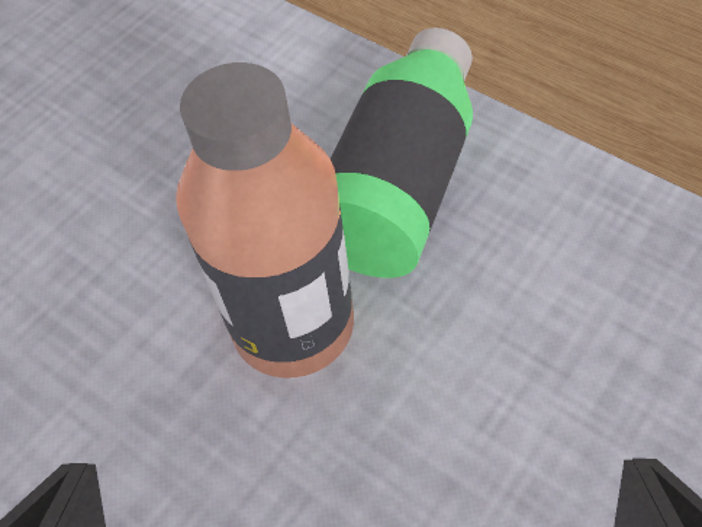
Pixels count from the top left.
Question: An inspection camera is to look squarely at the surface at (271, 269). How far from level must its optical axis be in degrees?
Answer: 0

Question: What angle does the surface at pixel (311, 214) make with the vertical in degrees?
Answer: 27

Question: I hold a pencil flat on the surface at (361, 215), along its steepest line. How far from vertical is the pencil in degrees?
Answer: 1

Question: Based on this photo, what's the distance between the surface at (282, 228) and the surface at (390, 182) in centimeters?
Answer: 8.0

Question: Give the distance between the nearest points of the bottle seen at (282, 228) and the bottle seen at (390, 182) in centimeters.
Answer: 0.5

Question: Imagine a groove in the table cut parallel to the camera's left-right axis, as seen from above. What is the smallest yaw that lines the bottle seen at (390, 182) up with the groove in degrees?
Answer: 69

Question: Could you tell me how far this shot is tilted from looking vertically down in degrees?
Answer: 32

